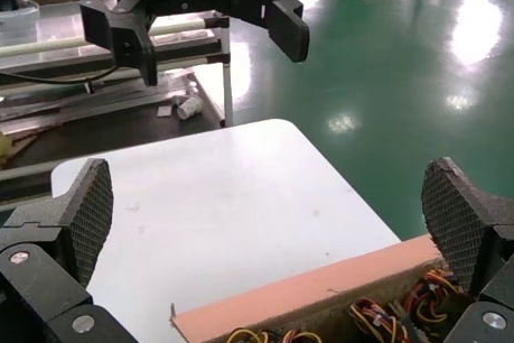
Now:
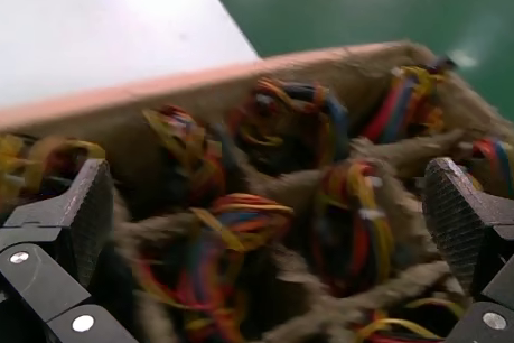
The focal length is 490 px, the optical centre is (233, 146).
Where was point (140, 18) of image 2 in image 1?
[277, 198]
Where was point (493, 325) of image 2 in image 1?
on the gripper
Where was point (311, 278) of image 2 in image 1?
out of view
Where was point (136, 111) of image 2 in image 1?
[338, 305]
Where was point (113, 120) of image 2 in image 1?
[324, 314]
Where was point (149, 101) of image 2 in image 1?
[347, 297]
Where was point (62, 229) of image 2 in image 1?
on the gripper
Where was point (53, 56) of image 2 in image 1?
[212, 240]
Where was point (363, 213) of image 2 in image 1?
out of view
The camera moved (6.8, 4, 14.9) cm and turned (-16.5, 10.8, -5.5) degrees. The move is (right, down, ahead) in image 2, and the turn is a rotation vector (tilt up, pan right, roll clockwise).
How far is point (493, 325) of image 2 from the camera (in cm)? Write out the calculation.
Match in image 1: it moves with the camera, so can't triangulate
Depth by eye ~ 8.0 cm
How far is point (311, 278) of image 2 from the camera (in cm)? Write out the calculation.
Match in image 1: out of view, so can't triangulate
Depth by eye ~ 28.4 cm
